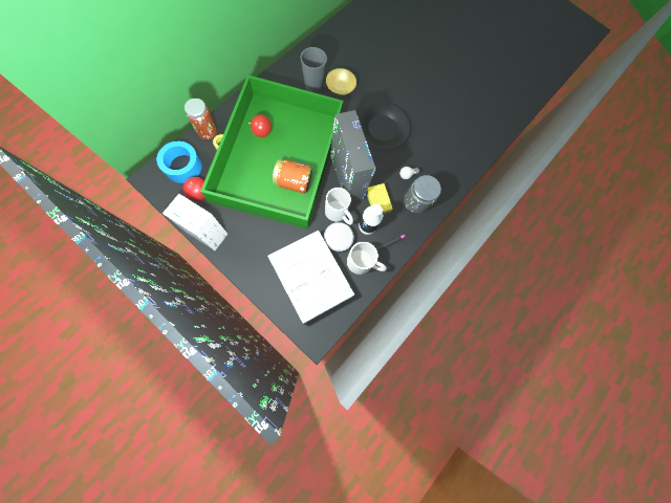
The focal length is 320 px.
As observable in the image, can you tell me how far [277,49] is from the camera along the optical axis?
131.7 cm

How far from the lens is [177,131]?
1.212 m

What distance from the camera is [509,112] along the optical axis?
1098 millimetres

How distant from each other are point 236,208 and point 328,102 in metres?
0.429

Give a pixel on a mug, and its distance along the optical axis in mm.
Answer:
(364, 259), 927 mm

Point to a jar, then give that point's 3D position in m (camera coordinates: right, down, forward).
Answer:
[423,194], at (0.243, -0.159, 0.889)

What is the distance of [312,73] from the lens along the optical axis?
970 millimetres

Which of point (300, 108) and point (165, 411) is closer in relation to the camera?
point (300, 108)

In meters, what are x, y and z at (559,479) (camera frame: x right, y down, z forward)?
(0.979, 0.997, 1.401)

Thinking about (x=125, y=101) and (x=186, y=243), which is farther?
(x=186, y=243)

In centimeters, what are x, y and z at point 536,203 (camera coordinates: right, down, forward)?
(108.5, -25.8, 173.1)

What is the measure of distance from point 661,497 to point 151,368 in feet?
7.573

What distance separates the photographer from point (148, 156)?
1188mm

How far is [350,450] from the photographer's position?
1.370m

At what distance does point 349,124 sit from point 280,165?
0.226 meters

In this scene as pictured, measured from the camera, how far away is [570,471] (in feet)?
4.635

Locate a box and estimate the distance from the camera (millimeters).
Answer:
(196, 221), 759 millimeters

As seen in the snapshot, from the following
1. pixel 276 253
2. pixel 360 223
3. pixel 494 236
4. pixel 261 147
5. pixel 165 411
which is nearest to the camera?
pixel 276 253

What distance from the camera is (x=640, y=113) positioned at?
1.935 meters

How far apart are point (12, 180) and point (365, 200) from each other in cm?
176.5
